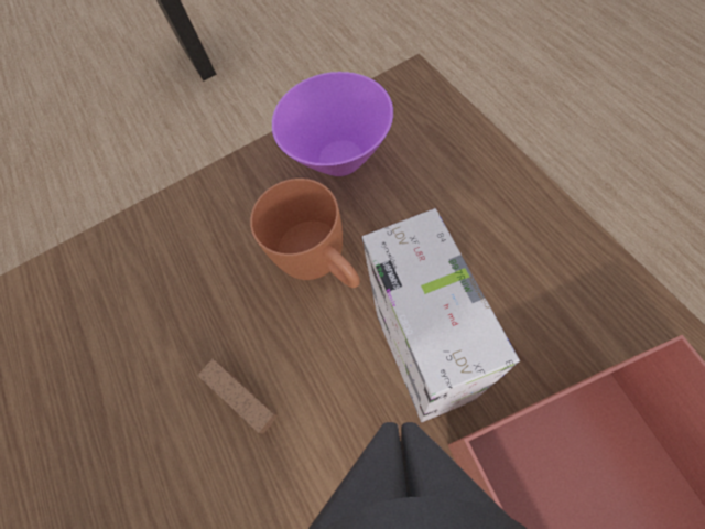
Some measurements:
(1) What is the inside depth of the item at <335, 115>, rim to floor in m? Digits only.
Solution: 0.067
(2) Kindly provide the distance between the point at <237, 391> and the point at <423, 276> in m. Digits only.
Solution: 0.231
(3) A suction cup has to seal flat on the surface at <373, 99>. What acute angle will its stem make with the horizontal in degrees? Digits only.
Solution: 26
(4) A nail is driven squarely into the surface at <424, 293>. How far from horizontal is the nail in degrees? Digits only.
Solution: 90
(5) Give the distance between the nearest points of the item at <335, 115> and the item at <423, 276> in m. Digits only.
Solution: 0.138
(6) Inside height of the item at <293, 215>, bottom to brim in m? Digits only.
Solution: 0.069
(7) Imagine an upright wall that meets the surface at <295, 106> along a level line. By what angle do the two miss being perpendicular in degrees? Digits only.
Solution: 64
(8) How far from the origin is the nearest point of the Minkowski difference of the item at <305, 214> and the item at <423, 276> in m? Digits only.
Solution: 0.026
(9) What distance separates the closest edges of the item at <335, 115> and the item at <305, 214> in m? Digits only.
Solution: 0.019
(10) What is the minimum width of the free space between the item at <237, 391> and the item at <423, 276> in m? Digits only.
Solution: 0.120
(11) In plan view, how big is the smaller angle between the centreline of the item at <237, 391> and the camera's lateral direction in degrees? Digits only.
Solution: 38
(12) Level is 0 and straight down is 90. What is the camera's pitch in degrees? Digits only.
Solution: 64
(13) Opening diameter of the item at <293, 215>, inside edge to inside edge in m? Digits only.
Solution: 0.081
